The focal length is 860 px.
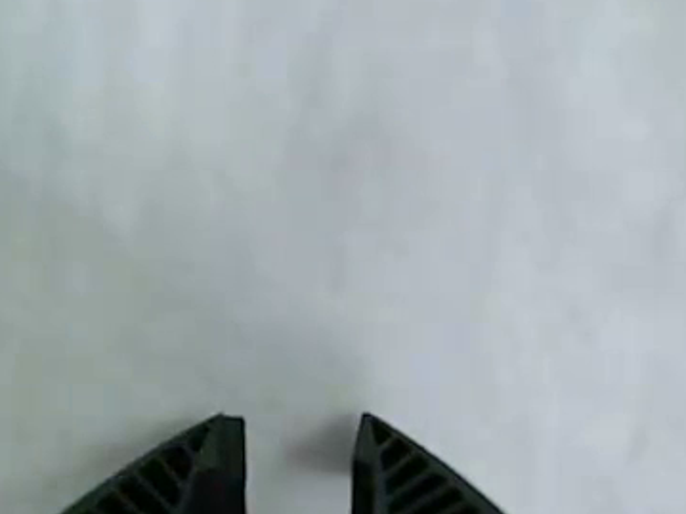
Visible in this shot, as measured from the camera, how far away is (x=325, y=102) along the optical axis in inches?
4.75

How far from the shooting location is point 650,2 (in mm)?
121

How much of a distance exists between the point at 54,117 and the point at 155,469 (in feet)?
0.166

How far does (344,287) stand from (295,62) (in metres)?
0.032

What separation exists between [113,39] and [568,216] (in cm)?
6.7

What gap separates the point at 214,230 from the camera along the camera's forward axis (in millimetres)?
122

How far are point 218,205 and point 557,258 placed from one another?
0.158ft

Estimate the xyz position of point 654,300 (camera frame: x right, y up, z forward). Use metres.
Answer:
(0.044, -0.006, 0.125)

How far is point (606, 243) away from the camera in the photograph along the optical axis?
12.4cm

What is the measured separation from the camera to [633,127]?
12.2 cm

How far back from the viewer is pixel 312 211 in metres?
0.122

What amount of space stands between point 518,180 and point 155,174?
1.99 inches

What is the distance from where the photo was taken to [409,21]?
4.73 inches

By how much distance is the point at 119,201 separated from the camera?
0.121 m

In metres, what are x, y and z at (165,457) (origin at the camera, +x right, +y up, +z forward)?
(-0.024, -0.027, 0.113)

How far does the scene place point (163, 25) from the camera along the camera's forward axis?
0.391 feet

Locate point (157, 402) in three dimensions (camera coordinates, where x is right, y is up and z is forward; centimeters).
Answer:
(-2.7, -2.1, 12.4)

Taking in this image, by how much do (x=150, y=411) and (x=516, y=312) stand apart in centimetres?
5.5
